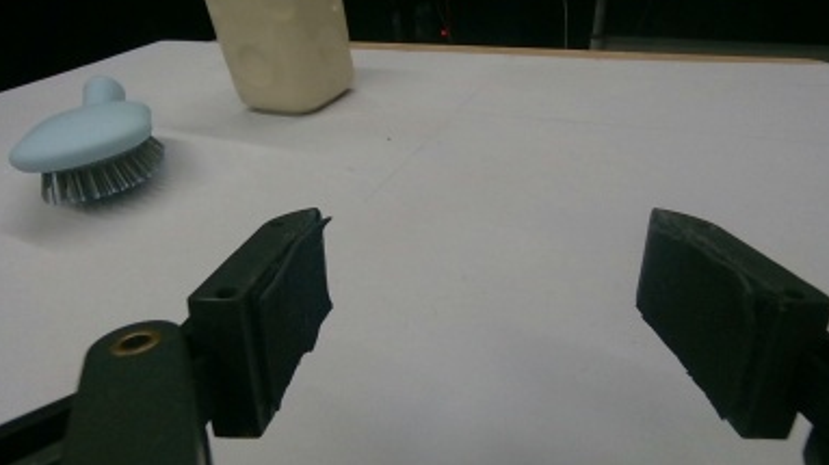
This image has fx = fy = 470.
1. Depth of the hairbrush at (94, 152) from the viewer? A rough figure will do.
Roughly 249 mm
2. Is the breadth of the hairbrush at (94, 152) smaller than 100 mm? Reply YES or NO.
YES
3. The hairbrush at (94, 152) length? A rough figure will do.
Roughly 82 mm
